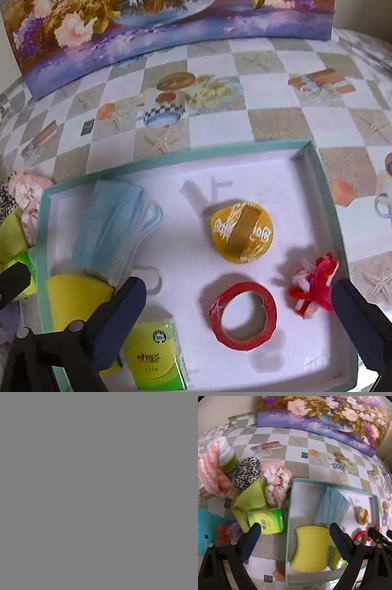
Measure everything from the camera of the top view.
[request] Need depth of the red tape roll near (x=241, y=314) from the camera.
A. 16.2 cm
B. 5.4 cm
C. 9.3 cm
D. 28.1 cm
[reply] A.
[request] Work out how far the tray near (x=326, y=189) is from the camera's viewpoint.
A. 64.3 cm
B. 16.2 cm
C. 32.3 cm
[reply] B.
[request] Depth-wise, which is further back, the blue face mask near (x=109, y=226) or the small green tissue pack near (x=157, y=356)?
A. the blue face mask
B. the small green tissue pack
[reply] A.
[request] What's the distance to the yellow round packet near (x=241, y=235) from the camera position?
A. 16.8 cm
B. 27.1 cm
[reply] A.
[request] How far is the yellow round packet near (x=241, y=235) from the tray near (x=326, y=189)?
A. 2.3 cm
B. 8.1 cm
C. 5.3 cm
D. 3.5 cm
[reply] B.
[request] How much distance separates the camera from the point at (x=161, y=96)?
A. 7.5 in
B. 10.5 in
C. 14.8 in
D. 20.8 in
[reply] B.
